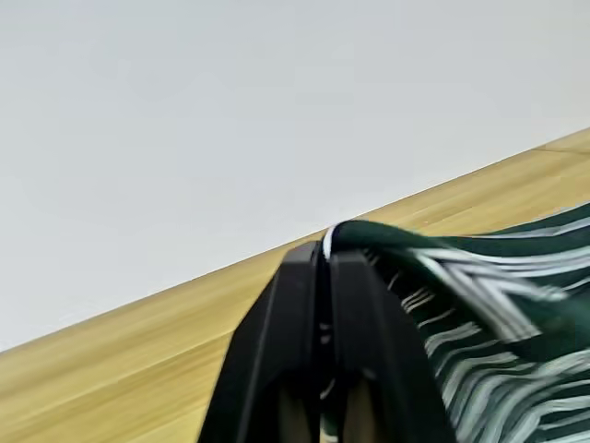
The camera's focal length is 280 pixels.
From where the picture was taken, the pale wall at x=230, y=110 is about 54 centimeters away.
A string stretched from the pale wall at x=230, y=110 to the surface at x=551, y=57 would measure 79 centimeters.
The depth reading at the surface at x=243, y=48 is 51 centimeters.
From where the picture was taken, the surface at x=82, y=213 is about 55 centimeters away.
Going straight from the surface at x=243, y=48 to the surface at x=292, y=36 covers 9 centimeters.
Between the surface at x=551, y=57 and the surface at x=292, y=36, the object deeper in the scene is the surface at x=551, y=57.
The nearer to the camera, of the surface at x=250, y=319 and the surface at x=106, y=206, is the surface at x=250, y=319.
